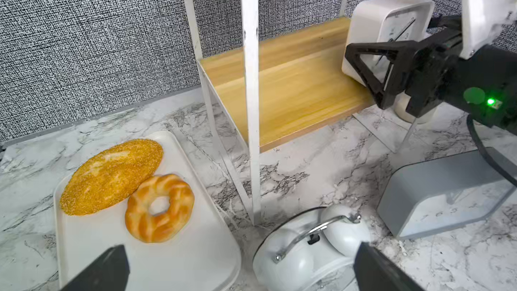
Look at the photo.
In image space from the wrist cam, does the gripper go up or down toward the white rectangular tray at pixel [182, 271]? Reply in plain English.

Down in the wrist-cam view.

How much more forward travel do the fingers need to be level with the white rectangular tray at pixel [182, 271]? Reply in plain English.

Still 14 cm.

